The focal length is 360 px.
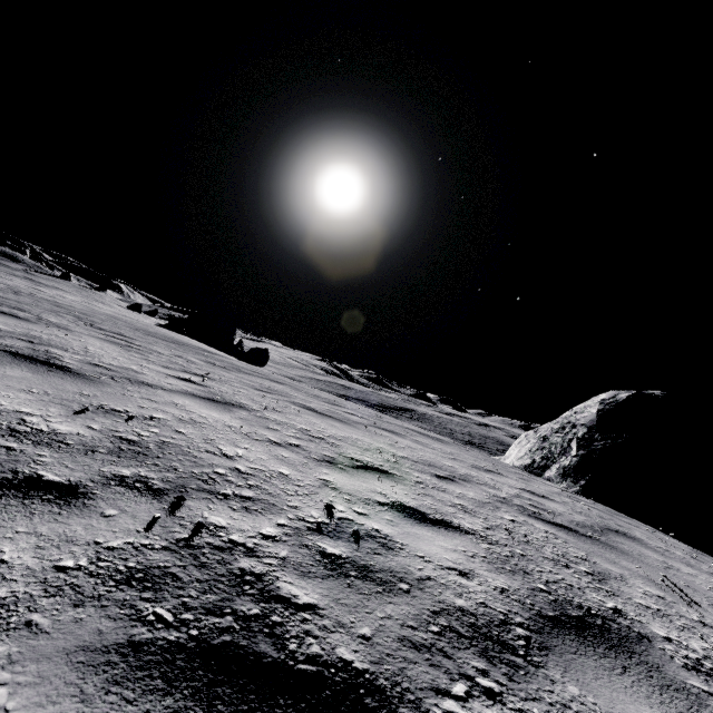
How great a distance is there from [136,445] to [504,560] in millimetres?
2529

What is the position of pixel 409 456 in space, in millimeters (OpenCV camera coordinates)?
(798, 1503, 5375)

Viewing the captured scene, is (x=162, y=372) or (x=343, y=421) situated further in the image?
(x=343, y=421)

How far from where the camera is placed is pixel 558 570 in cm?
258

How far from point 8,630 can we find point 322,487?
1882mm

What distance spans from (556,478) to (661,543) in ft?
18.2

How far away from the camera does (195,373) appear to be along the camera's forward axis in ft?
21.3

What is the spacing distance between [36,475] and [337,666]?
151cm

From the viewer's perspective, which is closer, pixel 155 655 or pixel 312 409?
pixel 155 655

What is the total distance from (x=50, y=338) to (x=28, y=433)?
4240 millimetres

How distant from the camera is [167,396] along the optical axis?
12.9ft

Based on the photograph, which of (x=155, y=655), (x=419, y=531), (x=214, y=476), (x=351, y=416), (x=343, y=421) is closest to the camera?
(x=155, y=655)

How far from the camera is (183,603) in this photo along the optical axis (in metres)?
1.13

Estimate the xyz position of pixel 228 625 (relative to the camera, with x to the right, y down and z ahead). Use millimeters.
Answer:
(-395, 833, 1104)

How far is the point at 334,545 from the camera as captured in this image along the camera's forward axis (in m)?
1.81

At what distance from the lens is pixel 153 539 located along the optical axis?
1397 millimetres

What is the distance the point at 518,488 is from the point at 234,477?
516 centimetres

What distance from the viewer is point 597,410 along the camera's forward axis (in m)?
12.4

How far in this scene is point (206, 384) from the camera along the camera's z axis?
561 centimetres

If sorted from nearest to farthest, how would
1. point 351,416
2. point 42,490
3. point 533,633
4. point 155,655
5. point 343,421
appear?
1. point 155,655
2. point 42,490
3. point 533,633
4. point 343,421
5. point 351,416

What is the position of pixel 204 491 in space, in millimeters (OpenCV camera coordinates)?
(-824, 734, 1933)

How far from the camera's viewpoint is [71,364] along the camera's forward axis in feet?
12.8

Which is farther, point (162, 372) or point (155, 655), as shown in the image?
point (162, 372)
